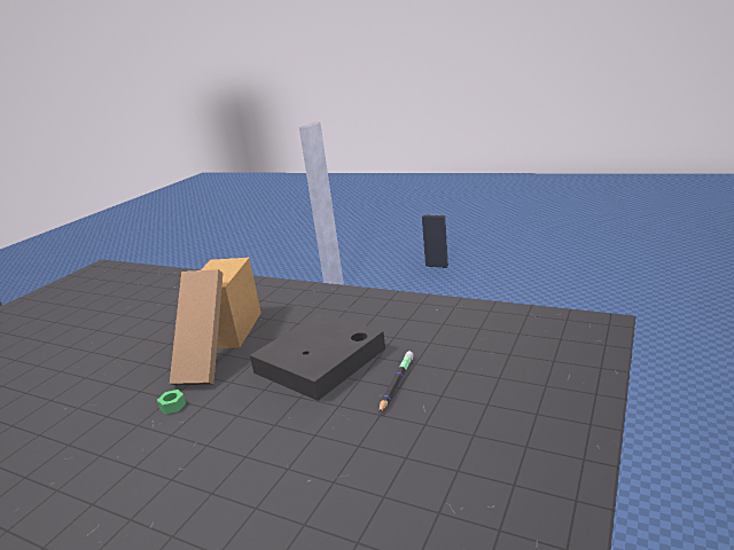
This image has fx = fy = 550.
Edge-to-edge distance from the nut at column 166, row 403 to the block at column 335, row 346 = 87mm
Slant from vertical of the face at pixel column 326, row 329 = 90°
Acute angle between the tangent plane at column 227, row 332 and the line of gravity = 0°
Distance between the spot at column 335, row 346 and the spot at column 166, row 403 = 203mm
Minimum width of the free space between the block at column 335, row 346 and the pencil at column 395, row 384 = 36mm
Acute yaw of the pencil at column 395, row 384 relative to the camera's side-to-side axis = 69°
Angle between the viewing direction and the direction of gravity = 67°
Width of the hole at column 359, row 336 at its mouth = 21mm
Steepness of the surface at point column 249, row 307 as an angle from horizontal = 90°
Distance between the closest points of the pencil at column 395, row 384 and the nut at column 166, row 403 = 231mm
